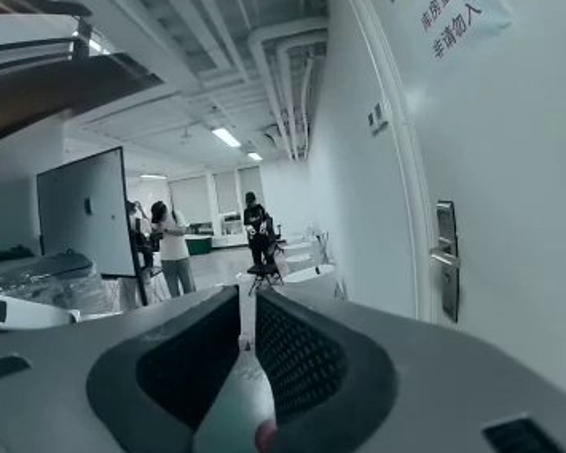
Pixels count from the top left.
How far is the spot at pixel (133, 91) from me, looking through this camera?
162.4 centimeters
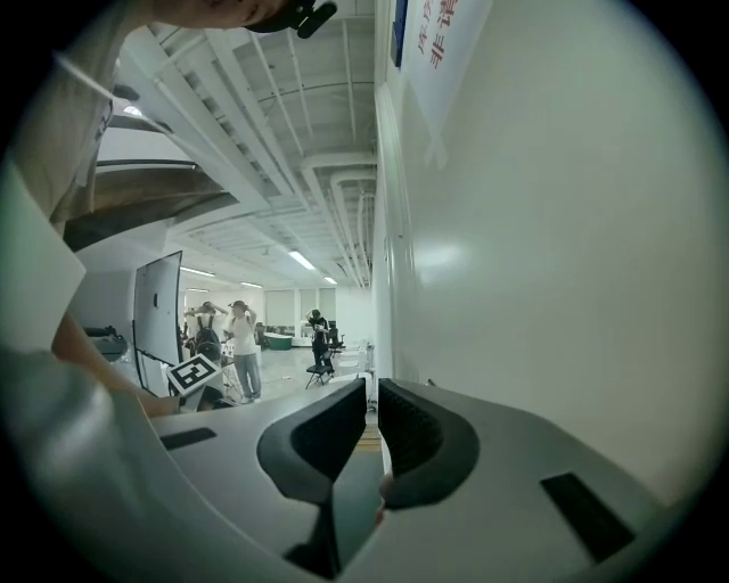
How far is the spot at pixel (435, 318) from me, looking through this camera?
19.5 centimeters
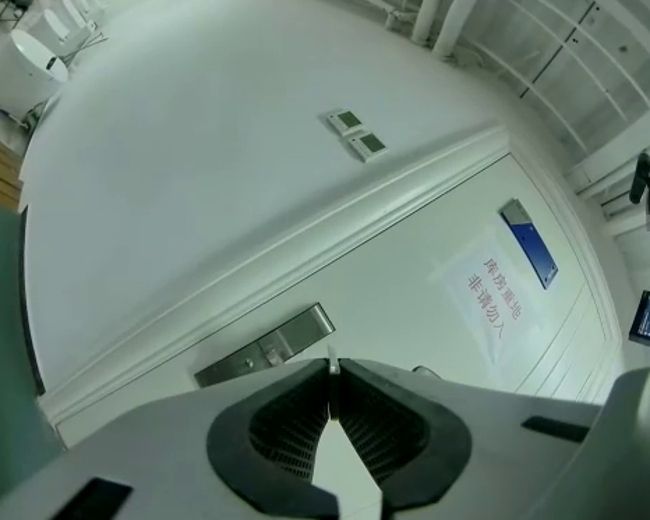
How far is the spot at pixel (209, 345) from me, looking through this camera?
40.5 centimeters
